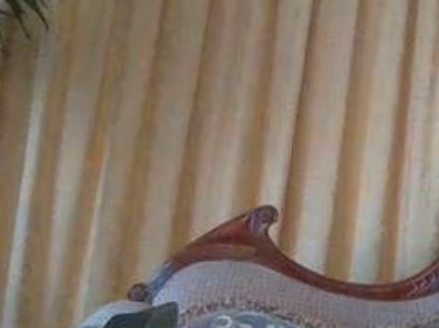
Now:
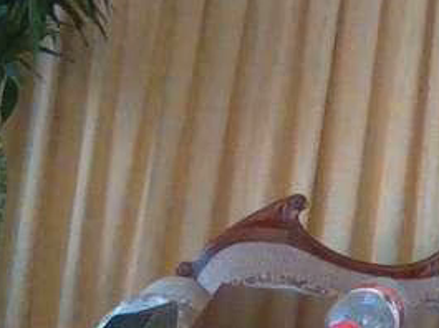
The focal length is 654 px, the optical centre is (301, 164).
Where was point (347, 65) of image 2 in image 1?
[321, 62]
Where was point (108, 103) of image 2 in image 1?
[55, 103]
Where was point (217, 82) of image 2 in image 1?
[178, 80]
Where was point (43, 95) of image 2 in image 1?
out of view
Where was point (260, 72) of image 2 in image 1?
[226, 69]
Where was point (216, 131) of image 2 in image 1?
[177, 135]
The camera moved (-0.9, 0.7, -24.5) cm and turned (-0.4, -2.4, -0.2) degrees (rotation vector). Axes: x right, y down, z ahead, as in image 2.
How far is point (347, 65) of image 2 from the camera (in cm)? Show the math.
Same point in image 1: (321, 62)
Lens distortion: small
Corrected for the turn = (321, 62) rotated by (0.4, 2.4, 0.2) degrees = (349, 57)
Shift in y = 57 - 65 = -8 px, too small to triangulate
Depth ≈ 259.9 cm
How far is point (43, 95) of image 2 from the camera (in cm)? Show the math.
Same point in image 1: out of view, so can't triangulate
Depth ≈ 256.6 cm
